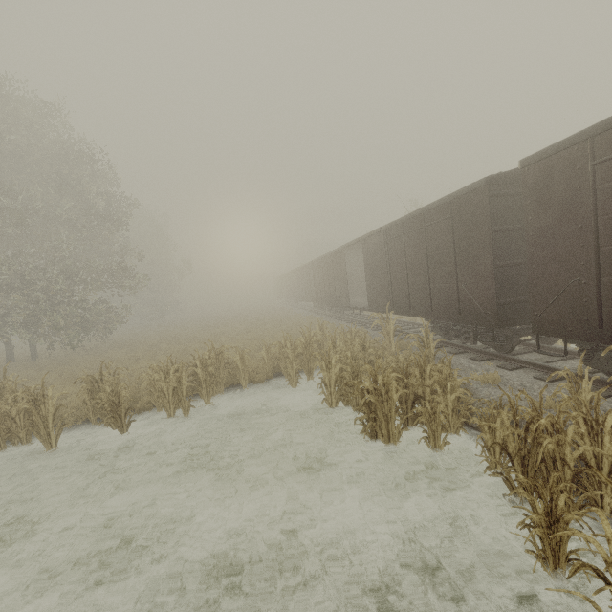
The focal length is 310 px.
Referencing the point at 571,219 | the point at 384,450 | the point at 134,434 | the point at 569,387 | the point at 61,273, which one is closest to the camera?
the point at 569,387

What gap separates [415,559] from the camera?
412cm

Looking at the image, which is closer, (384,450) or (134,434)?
(384,450)

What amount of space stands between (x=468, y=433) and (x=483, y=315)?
10.7 ft

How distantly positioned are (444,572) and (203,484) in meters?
4.54

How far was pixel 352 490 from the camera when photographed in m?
5.61

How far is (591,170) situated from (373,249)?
8.89 metres

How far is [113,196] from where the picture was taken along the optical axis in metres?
21.7

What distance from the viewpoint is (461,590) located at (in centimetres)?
366

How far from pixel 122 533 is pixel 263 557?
2645mm

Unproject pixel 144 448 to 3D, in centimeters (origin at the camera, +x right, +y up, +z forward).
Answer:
(-413, -366, 784)

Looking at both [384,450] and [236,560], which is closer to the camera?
[236,560]

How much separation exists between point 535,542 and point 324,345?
9063 millimetres

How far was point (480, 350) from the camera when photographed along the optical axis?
363 inches

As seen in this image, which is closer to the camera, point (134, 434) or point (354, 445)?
point (354, 445)

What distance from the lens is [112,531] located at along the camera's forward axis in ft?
17.4

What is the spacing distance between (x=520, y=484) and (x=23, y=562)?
778cm

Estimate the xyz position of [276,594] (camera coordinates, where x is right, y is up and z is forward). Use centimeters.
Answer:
(-37, -367, 390)

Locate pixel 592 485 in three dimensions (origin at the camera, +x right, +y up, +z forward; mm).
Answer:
(3908, -2447, 4176)

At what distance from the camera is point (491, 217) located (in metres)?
7.41

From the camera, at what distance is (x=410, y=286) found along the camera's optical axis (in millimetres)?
11203

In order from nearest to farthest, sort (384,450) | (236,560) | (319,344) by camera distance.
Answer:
(236,560) → (384,450) → (319,344)

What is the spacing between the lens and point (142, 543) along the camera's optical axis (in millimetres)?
4973
